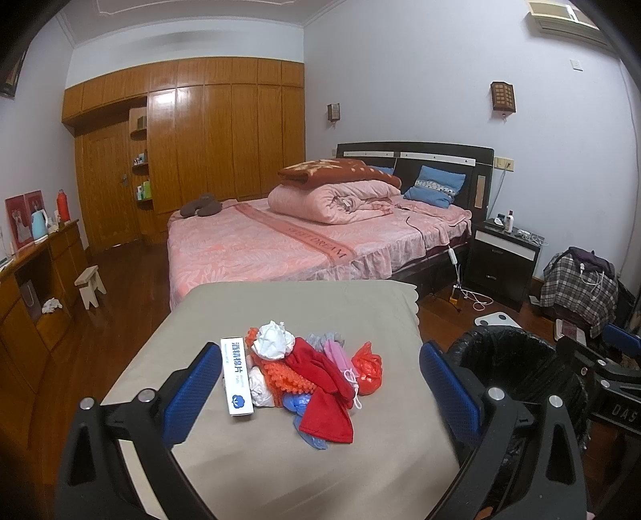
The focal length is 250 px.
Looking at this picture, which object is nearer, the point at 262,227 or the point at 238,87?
the point at 262,227

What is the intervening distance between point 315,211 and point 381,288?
0.787 m

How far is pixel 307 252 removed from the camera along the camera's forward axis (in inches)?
39.50

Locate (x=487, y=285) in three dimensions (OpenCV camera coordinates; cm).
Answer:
(114.0, 8.6, 139.8)

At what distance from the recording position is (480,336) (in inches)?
14.77

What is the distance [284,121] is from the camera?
10.083ft

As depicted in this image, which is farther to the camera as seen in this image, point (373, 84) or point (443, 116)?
point (373, 84)

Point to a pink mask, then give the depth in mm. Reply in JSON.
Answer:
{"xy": [339, 354], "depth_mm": 351}

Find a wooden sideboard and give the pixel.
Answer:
(36,280)

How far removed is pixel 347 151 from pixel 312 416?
2916 millimetres

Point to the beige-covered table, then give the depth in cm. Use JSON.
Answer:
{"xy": [281, 459], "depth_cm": 23.5}

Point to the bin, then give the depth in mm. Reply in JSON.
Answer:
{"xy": [516, 360], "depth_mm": 379}

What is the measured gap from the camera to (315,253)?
1006 millimetres

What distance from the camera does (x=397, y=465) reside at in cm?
22.1

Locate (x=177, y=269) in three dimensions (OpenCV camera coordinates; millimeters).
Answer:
(-578, -16, 872)

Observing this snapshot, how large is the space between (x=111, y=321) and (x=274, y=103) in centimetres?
332.5

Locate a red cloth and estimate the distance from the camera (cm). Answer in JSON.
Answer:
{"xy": [320, 385], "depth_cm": 28.5}

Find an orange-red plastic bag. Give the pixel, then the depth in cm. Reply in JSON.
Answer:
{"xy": [365, 368], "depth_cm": 33.3}

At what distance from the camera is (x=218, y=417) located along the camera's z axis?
28.4cm

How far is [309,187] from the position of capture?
126.5 centimetres

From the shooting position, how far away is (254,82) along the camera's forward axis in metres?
2.575

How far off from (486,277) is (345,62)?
2897 millimetres

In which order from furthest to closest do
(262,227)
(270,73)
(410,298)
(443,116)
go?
1. (270,73)
2. (443,116)
3. (262,227)
4. (410,298)
